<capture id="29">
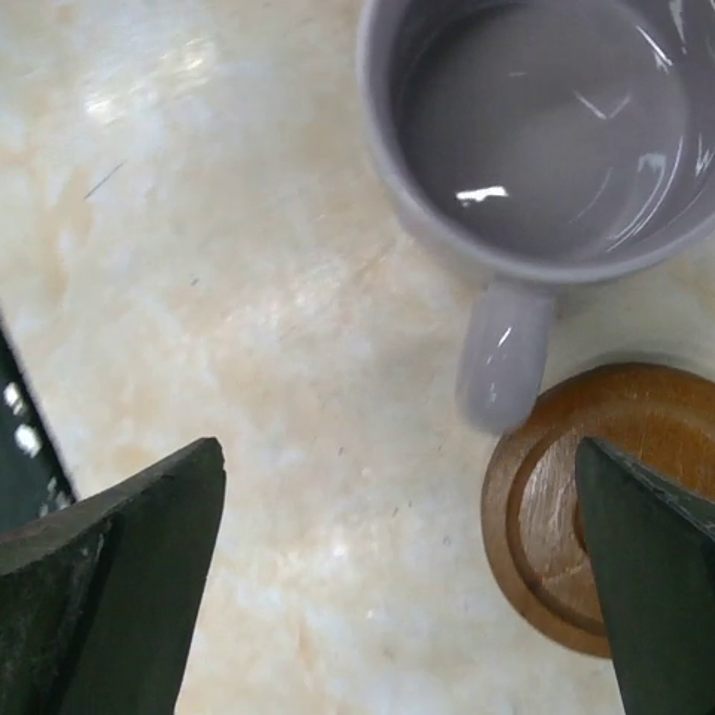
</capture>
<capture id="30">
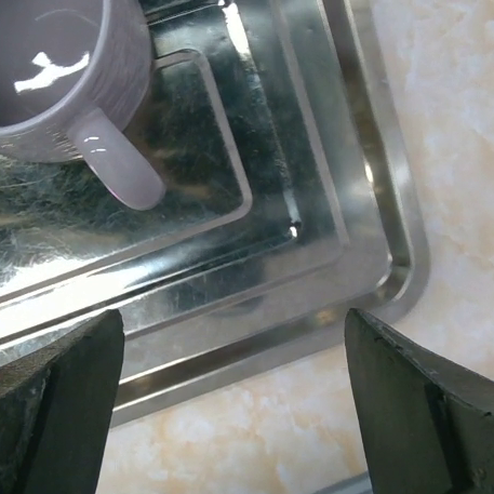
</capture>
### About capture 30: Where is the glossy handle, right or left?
left

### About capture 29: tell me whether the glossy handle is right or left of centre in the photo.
right

